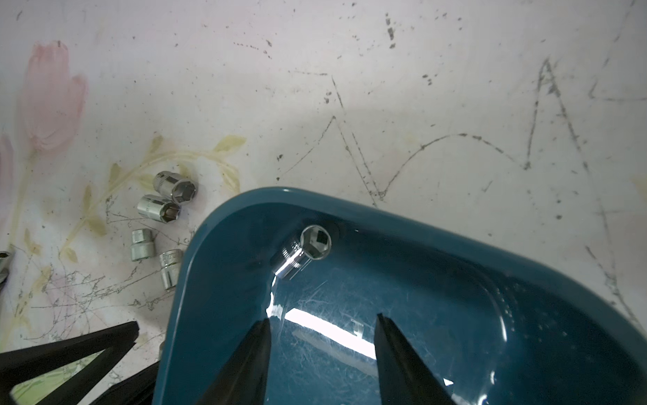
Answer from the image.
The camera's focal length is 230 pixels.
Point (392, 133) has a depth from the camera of 138 millimeters.
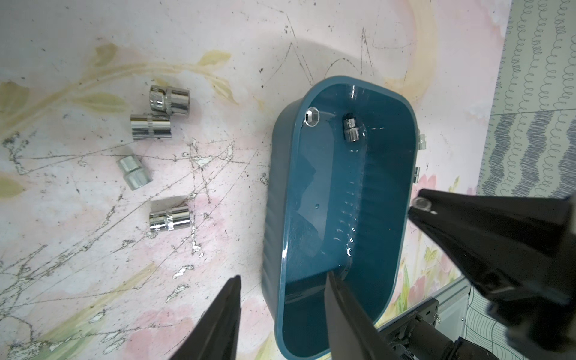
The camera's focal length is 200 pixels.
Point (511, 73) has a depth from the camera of 500 millimeters.
